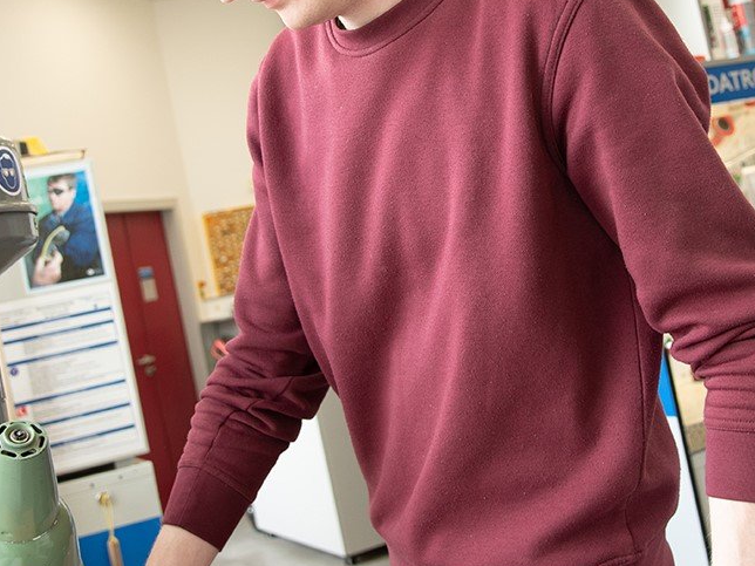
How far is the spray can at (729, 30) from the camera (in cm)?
307.2
